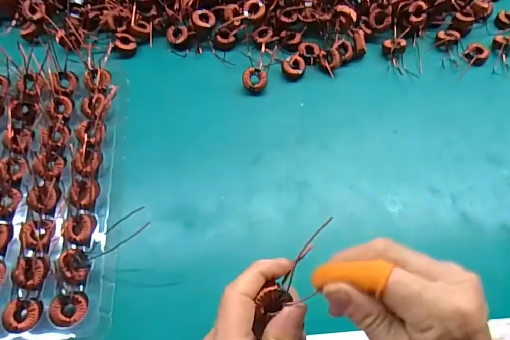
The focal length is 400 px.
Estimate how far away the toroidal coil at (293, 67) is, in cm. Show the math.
Edges: (283, 74), (304, 61)
True size ≈ 2.9 cm
Size in pixels = √((304 - 283)² + (74 - 61)²) = 25 px
Depth = focal length · true size / size in pixels = 400 · 2.9 / 25 = 46.4 cm
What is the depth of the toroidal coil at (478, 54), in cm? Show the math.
Edges: (462, 54), (490, 54)
True size ≈ 3.4 cm
Size in pixels = 490 - 462 = 28 px
Depth = focal length · true size / size in pixels = 400 · 3.4 / 28 = 48.6 cm
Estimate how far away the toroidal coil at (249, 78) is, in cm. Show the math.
Edges: (254, 67), (254, 95)
True size ≈ 3.1 cm
Size in pixels = 95 - 67 = 28 px
Depth = focal length · true size / size in pixels = 400 · 3.1 / 28 = 44.3 cm
